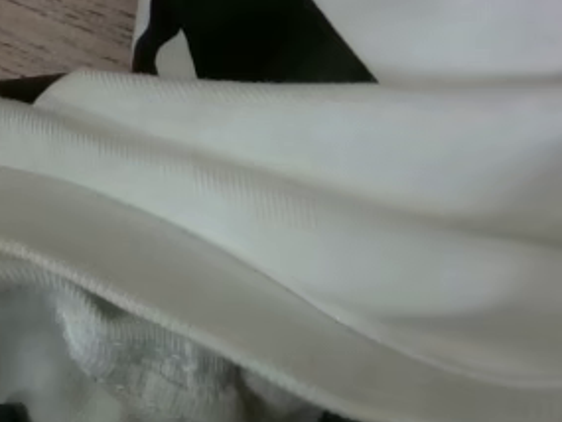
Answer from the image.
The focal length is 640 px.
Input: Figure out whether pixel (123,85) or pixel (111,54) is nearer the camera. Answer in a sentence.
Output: Comparing pixel (111,54) with pixel (123,85), the nearer to the camera is pixel (123,85).
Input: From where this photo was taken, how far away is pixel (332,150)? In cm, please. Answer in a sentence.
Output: Pixel (332,150) sits 8.3cm from the camera.
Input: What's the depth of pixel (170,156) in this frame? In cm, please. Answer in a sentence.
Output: In camera coordinates, pixel (170,156) has a depth of 8.2cm.
